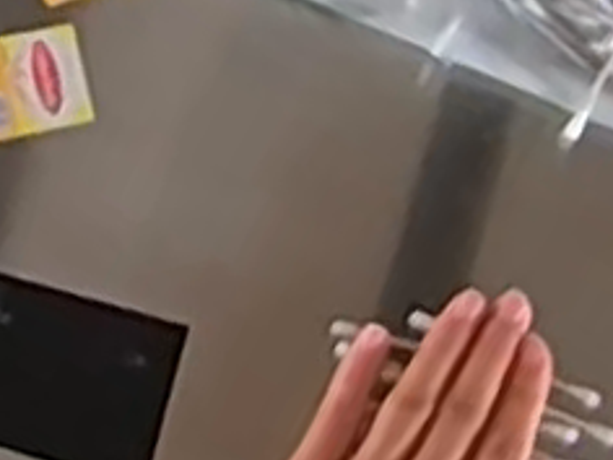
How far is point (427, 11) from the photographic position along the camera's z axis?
0.60 metres

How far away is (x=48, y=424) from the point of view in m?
0.56

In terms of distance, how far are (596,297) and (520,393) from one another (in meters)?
0.56

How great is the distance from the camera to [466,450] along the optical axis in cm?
55.2

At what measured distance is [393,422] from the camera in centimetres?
55.4

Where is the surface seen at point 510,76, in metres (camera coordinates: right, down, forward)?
(0.076, -0.058, 0.605)

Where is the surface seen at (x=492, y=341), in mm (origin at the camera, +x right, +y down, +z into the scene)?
(67, 40, 573)

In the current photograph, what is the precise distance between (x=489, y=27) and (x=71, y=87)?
15.8 cm

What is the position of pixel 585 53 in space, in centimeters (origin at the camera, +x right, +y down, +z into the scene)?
(10.3, -6.5, 59.8)

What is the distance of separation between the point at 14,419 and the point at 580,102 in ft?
0.79

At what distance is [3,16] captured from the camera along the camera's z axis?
60.0 cm

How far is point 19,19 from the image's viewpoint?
1.969ft

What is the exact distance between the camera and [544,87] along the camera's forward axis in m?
0.60

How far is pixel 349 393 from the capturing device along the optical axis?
0.56 meters

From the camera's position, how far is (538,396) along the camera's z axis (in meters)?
0.56
